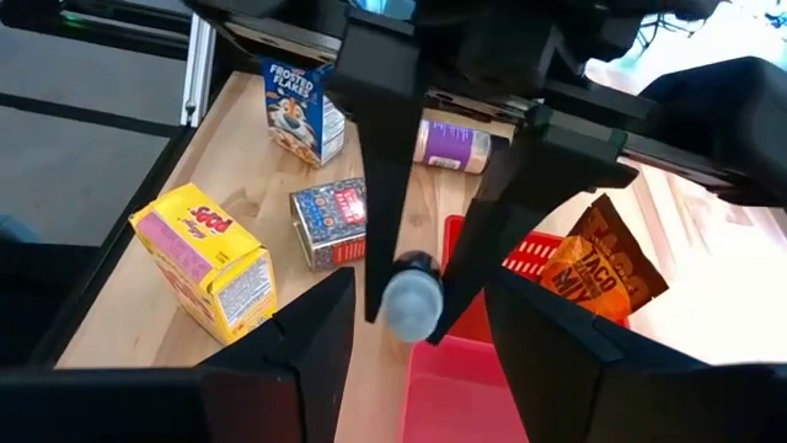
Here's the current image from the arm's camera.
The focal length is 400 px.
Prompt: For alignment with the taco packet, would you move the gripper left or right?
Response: right

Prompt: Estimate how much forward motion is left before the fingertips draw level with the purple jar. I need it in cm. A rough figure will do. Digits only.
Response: 33

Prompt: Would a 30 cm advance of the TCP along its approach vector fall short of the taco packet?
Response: no

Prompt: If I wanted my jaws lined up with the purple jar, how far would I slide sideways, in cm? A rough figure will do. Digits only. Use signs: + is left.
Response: -5

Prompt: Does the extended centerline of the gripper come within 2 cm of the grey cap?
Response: yes

